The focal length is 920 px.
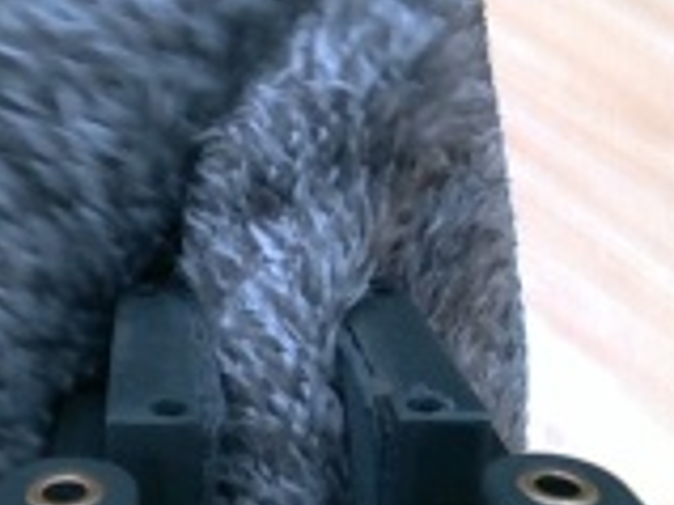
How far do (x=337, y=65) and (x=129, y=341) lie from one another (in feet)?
0.113

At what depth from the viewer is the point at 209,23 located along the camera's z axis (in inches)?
3.52

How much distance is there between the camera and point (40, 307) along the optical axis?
0.084 m

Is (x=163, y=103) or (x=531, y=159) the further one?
(x=531, y=159)

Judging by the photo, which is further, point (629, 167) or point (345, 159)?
point (629, 167)

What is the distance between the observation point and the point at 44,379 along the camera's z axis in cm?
8.5

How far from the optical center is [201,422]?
74mm

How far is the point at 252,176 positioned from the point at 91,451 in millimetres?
30

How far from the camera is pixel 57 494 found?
6.8 cm

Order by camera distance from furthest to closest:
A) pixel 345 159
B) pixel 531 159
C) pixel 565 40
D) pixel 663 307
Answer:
1. pixel 565 40
2. pixel 531 159
3. pixel 663 307
4. pixel 345 159

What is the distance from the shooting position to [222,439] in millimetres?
83

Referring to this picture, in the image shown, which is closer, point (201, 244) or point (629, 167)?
point (201, 244)

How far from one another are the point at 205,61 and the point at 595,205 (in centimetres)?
23.7

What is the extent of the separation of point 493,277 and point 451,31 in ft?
0.110

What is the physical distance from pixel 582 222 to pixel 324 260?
0.224 m

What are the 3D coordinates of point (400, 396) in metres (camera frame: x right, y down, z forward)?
(0.005, 0.012, 0.080)

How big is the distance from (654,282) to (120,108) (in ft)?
0.754

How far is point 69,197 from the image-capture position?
0.085 meters

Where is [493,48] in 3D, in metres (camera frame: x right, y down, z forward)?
(0.057, -0.077, 0.367)

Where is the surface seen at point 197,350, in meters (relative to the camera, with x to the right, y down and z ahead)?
(-0.013, 0.009, 0.084)

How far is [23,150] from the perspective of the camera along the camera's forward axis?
83 mm

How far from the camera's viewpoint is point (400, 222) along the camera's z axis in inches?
4.00

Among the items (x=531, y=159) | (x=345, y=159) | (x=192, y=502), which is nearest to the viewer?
(x=192, y=502)
